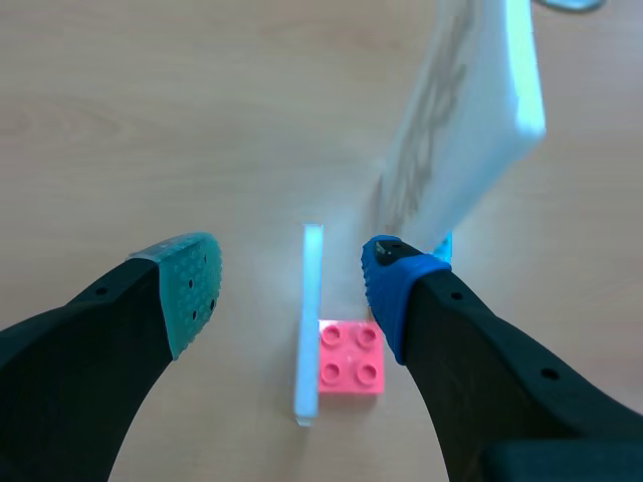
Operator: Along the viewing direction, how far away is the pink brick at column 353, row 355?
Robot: 18.4 centimetres
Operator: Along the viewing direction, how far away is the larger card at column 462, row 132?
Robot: 10.4 centimetres
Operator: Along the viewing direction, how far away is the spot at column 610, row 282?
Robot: 23.5 centimetres
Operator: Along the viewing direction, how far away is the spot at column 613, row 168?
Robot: 27.3 centimetres
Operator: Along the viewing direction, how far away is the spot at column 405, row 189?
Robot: 16.7 centimetres
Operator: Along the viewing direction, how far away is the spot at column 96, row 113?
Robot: 25.6 centimetres
